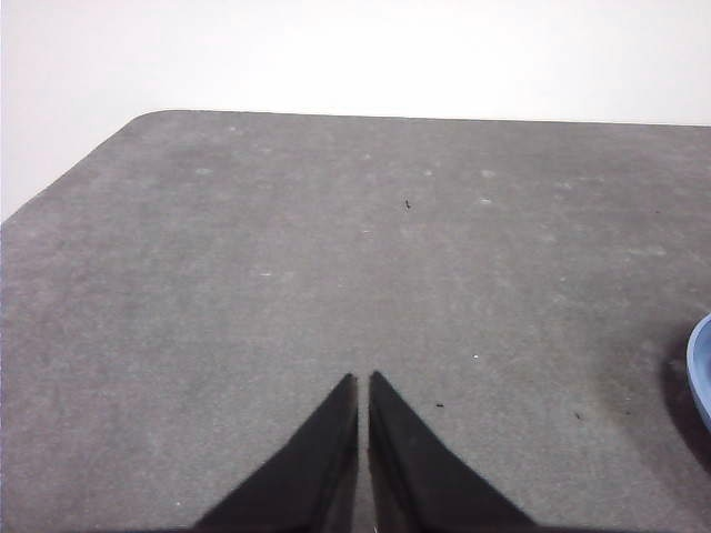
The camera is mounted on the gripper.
**Question:** Could you check if the spot at pixel <353, 419> is closer to the camera than 30 cm?
a) Yes
b) No
**Answer:** a) Yes

**Question:** Give me the range from the camera to the spot at pixel <512, 485>.
a) 23.0 cm
b) 50.3 cm
c) 10.6 cm
**Answer:** a) 23.0 cm

**Question:** If you measured straight from the spot at pixel <511, 130> to the spot at pixel <164, 373> with a ruler, what would you get?
a) 14.4 cm
b) 55.1 cm
c) 28.2 cm
d) 7.3 cm
**Answer:** b) 55.1 cm

